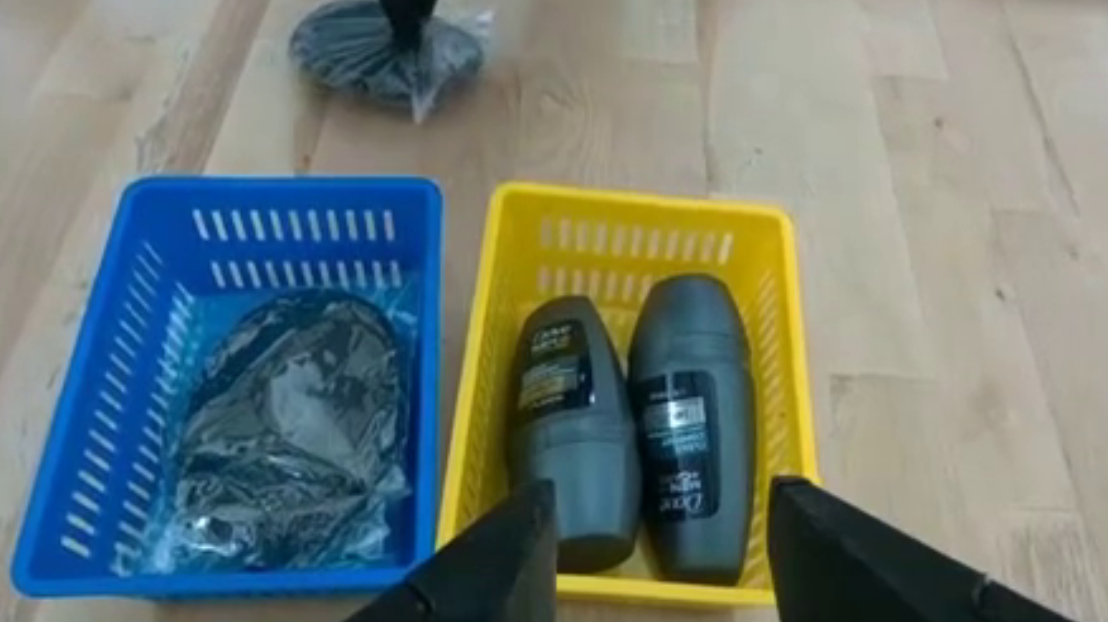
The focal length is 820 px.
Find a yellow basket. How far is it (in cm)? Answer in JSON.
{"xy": [580, 241], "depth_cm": 32.0}
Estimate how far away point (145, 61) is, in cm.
40.9
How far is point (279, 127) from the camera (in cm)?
39.3
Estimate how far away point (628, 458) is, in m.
0.269
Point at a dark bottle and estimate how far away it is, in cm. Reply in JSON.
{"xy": [572, 451], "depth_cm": 26.6}
